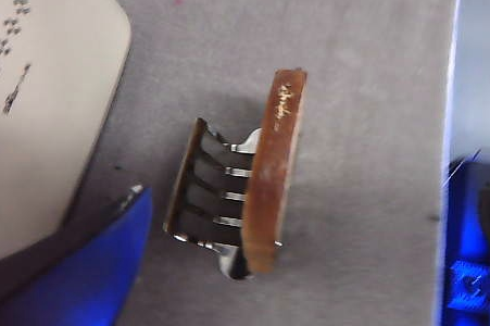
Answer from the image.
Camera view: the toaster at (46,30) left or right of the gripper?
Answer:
Looks like left.
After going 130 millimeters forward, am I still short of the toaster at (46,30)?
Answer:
Yes.
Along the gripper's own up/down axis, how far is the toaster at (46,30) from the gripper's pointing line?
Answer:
Approximately 5 millimeters up.
